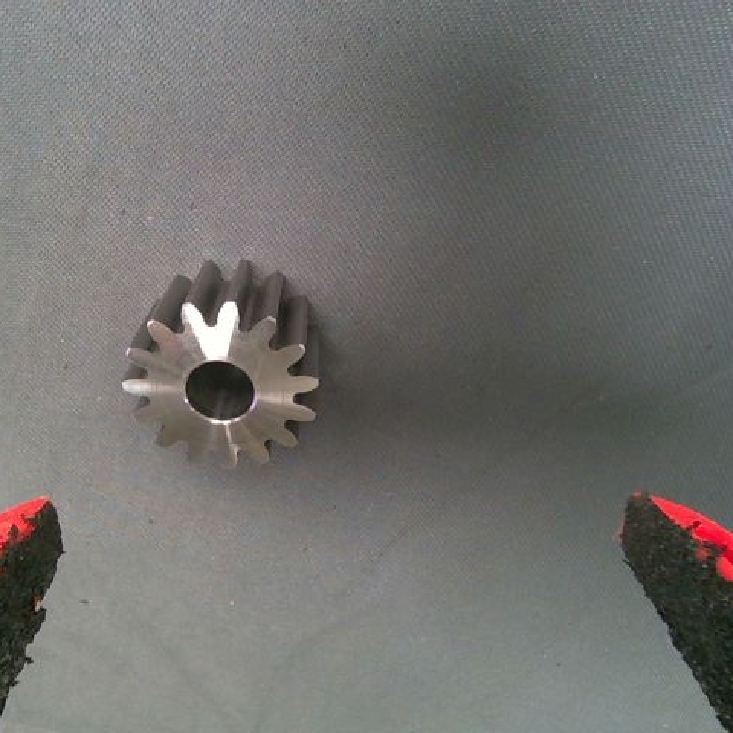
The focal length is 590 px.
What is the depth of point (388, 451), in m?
0.16
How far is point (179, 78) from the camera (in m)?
0.12
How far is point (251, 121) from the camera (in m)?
0.12
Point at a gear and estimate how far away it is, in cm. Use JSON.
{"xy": [223, 351], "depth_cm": 12.0}
